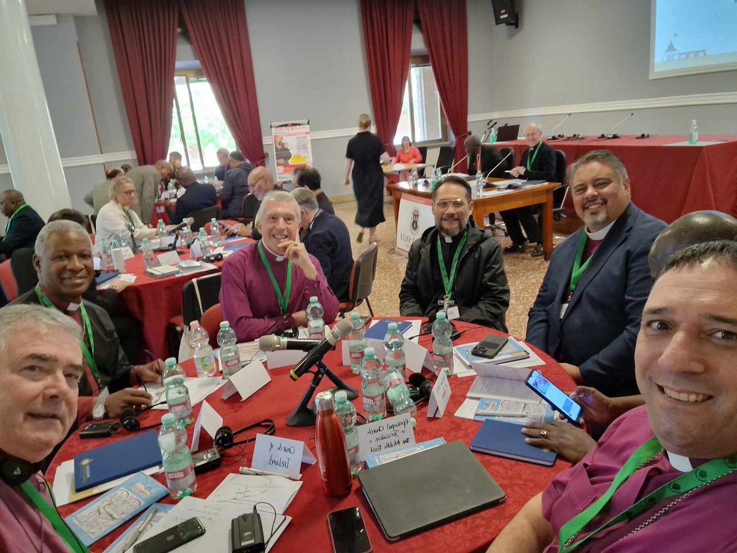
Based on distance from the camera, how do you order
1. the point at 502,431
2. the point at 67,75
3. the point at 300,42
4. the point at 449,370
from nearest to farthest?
the point at 502,431
the point at 449,370
the point at 67,75
the point at 300,42

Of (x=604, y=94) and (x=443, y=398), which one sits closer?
(x=443, y=398)

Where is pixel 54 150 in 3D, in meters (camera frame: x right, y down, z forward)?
(-3.54, -1.42, 5.47)

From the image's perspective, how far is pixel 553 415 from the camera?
146cm

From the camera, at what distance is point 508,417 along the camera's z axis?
1.50 metres

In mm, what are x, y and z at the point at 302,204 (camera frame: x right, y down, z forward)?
(-515, -563, 3781)

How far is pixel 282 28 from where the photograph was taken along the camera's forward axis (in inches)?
360

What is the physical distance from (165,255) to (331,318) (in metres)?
1.87

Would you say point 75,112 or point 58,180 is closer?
point 58,180

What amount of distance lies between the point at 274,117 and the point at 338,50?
1.85 meters

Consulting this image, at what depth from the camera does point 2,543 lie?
0.86 meters

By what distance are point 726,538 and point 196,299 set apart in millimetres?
2932

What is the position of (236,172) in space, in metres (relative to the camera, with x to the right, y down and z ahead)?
(-1.70, -1.34, 6.27)

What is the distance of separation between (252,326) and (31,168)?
4502 millimetres

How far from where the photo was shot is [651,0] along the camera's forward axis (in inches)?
289

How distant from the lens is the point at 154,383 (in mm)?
2037

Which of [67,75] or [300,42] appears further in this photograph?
[300,42]

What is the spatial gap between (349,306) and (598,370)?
1849 mm

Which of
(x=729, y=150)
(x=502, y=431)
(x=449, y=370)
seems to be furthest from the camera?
(x=729, y=150)

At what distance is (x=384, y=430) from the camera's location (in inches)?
53.8

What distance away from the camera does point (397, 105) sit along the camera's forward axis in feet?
33.5

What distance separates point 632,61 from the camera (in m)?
7.97

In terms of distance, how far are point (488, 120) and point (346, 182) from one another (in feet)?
17.0
